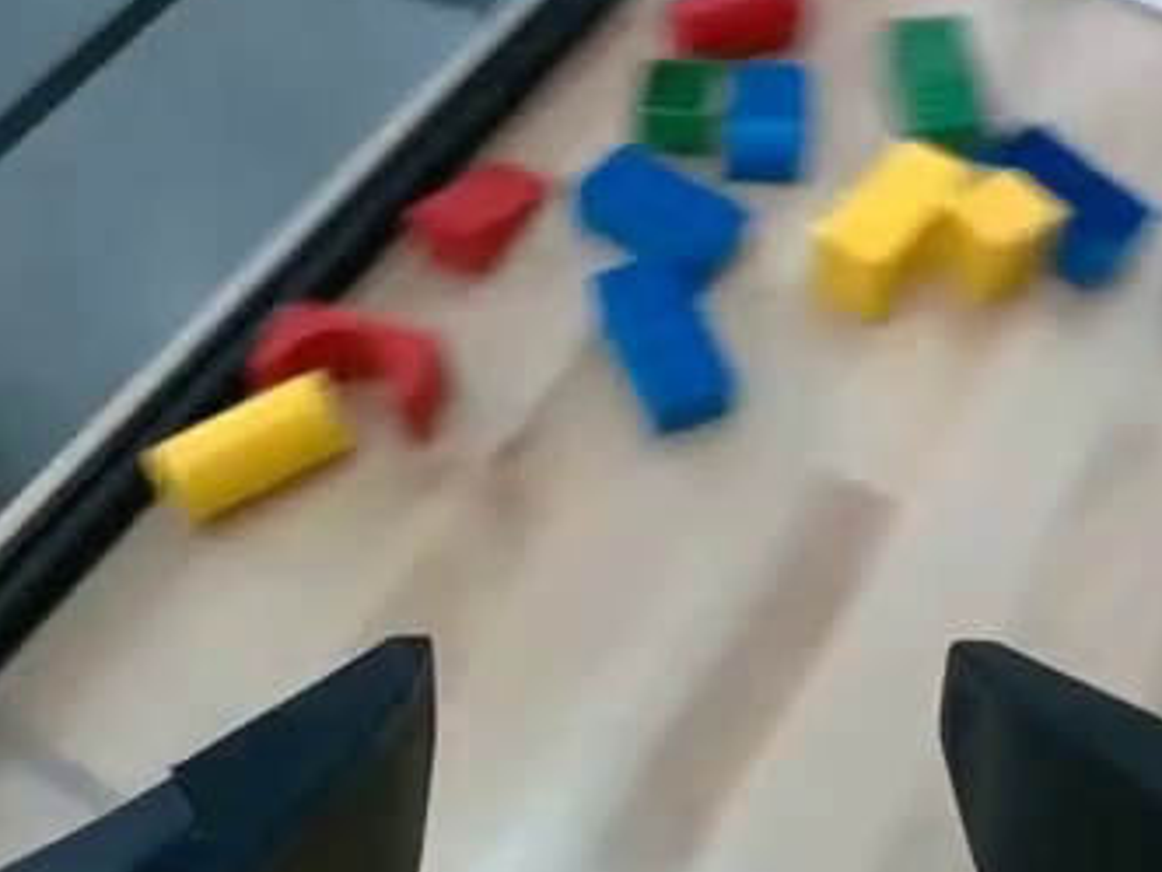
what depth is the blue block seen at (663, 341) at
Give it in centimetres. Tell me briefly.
The estimated depth of the blue block seen at (663, 341) from the camera is 39.3cm.
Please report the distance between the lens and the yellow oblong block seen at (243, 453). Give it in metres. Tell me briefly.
In camera coordinates, the yellow oblong block seen at (243, 453) has a depth of 0.378m.
